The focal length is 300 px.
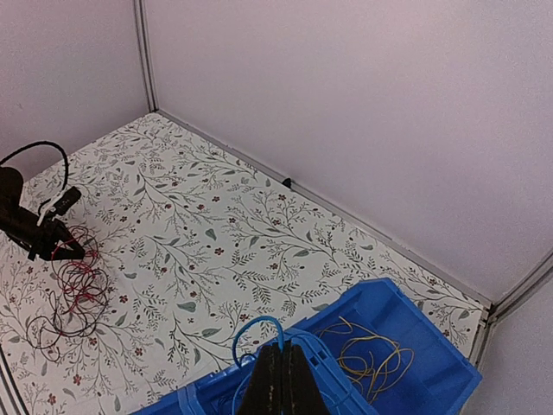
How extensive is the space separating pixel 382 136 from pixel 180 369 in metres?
0.510

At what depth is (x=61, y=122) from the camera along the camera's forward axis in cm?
72.3

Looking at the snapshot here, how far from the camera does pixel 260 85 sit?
61.3 cm

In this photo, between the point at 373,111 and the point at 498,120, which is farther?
the point at 373,111

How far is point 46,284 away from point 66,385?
215 mm

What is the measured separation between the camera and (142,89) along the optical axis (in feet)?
2.979

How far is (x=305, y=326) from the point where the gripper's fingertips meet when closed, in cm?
31.7

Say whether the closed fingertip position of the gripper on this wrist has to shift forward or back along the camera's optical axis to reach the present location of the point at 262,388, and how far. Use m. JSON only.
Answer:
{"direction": "back", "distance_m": 0.027}

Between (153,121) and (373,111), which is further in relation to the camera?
(153,121)

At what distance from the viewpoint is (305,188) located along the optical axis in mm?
692

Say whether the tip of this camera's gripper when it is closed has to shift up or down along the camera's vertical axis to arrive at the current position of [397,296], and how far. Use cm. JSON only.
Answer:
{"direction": "down", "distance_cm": 7.1}

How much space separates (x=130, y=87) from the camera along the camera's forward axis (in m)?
0.870

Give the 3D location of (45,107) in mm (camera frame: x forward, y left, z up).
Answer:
(654, 691, 291)

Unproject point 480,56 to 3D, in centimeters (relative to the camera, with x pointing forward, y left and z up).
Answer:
(30.7, -28.4, 20.7)

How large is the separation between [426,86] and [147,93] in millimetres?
904

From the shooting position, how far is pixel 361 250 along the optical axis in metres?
0.559

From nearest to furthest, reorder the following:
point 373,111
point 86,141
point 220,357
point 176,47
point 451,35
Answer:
point 451,35 → point 220,357 → point 373,111 → point 176,47 → point 86,141

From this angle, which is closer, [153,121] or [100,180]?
[100,180]

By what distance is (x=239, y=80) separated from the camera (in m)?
0.645

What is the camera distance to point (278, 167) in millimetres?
722

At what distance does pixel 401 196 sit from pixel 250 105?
397 mm

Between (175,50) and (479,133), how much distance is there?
0.777 metres

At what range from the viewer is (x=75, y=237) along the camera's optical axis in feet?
1.755

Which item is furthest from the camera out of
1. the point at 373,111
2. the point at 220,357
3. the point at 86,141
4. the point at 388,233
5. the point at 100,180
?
the point at 86,141

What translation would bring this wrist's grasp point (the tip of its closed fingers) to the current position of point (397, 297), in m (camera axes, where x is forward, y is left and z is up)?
(0.272, -0.162, -0.073)

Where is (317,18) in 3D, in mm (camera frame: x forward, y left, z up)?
(440, -69, 325)

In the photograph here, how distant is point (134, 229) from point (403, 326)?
0.531m
